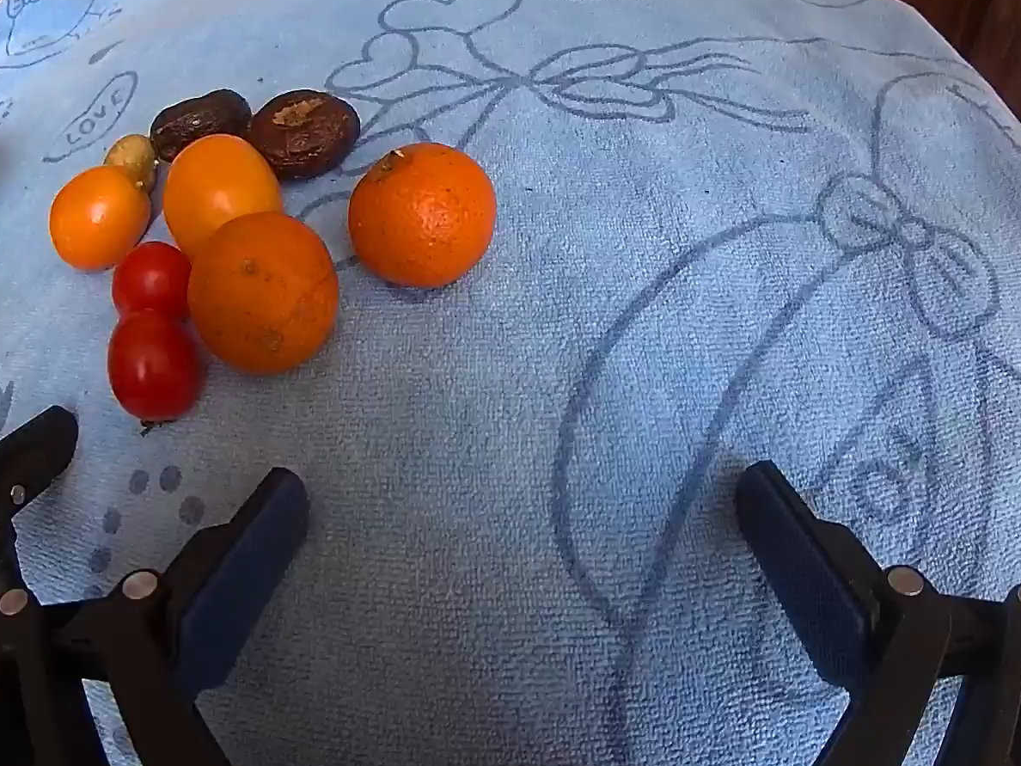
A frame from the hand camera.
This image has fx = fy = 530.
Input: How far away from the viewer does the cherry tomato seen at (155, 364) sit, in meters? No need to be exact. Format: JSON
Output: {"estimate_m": 0.11}
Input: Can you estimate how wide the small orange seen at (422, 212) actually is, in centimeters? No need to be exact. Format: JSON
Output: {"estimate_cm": 4}
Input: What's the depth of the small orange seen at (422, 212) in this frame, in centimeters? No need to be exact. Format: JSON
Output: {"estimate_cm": 12}
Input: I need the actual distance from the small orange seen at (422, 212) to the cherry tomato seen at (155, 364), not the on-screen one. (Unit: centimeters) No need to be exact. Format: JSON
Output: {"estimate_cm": 8}
